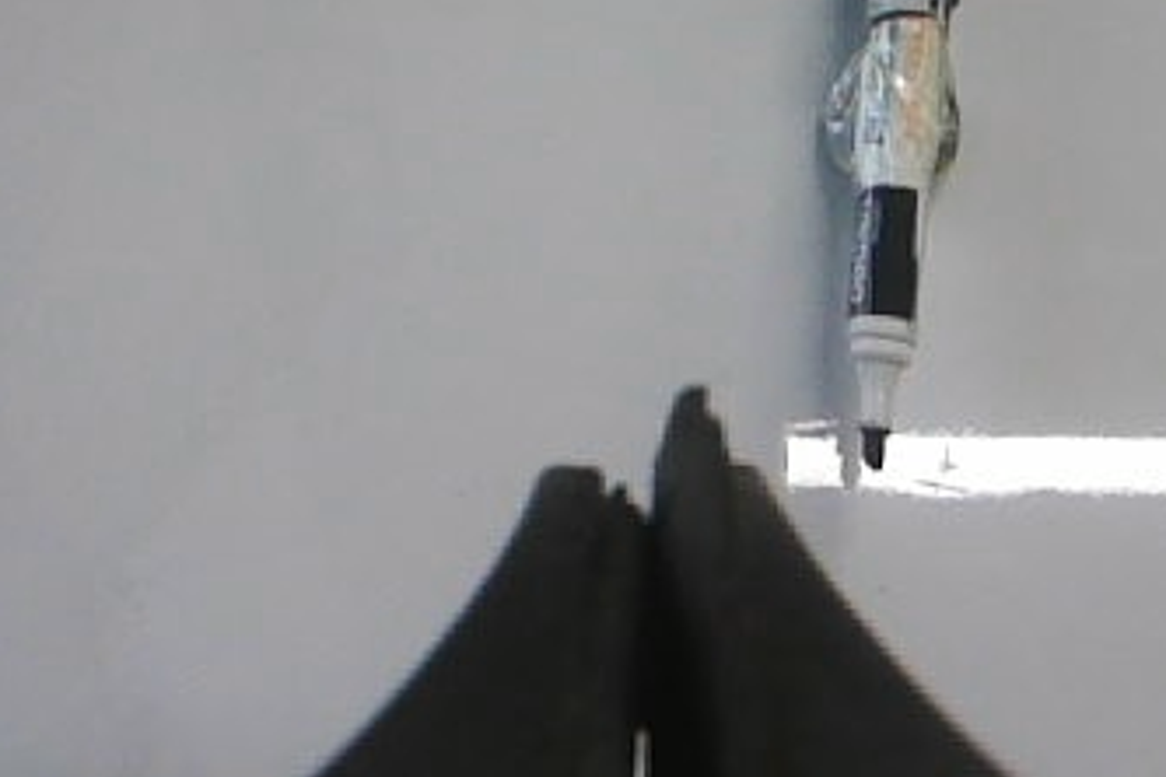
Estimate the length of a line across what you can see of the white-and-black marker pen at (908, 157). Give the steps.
Real size: about 2.6 cm
Edge pixels: (836, 154), (951, 159)
Apparent size = sqrt((951 - 836)^2 + (159 - 154)^2) = 115 px
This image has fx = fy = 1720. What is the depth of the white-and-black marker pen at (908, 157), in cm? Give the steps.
Distance = focal length * real size / apparent size = 1720 * 2.6 / 115 = 38.9 cm
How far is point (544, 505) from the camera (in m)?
0.104
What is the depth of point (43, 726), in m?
0.362
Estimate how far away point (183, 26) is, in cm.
40.5
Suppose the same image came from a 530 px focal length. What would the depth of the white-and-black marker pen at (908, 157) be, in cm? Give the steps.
Distance = focal length * real size / apparent size = 530 * 2.6 / 115 = 12.0 cm
